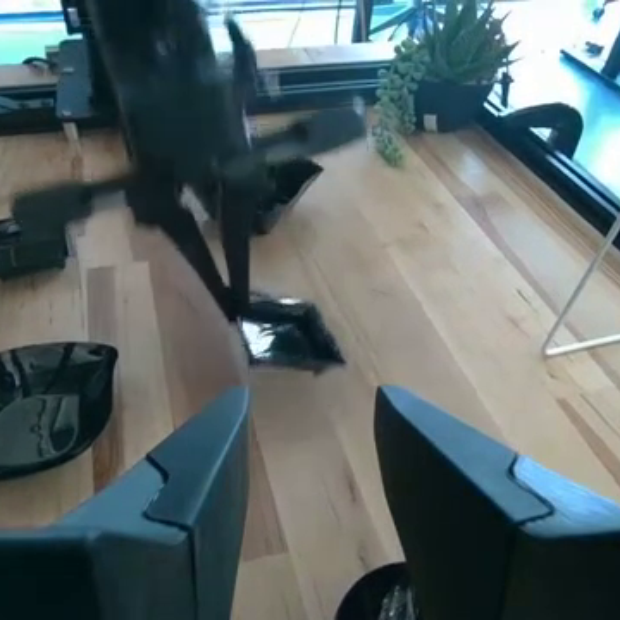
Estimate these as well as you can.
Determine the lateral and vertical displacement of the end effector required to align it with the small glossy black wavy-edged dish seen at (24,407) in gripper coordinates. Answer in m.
0.142 to the left, then 0.101 down

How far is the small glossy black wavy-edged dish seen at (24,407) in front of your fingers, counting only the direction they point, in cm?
16.9

